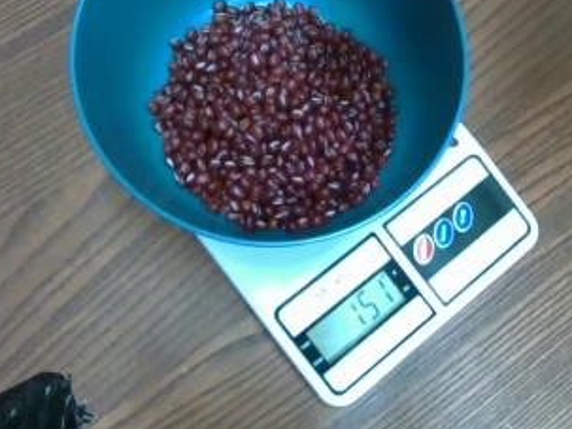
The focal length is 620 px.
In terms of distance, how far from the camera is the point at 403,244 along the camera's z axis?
1.066 feet

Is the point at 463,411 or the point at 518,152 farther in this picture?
the point at 518,152

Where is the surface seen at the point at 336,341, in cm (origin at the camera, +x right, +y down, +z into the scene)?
(2.7, 6.5, 31.9)

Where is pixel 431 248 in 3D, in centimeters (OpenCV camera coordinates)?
(7.9, 1.8, 32.6)

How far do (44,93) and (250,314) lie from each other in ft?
0.57

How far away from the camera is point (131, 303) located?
1.129 ft

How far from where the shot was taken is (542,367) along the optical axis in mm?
329

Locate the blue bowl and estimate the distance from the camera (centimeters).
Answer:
(131, 21), 29.7 centimeters

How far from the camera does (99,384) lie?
336 millimetres

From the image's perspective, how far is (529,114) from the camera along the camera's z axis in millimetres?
358

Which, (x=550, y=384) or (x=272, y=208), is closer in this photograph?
(x=272, y=208)

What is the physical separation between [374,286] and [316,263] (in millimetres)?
33

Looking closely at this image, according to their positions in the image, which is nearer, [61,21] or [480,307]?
[480,307]

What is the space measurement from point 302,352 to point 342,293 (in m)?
0.04

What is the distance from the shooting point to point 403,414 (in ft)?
1.07

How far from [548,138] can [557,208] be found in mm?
44

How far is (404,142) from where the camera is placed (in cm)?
30.5

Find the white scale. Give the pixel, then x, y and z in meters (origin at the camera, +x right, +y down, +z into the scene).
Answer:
(471, 220), at (0.102, 0.003, 0.328)

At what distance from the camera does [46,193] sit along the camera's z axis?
0.36 m
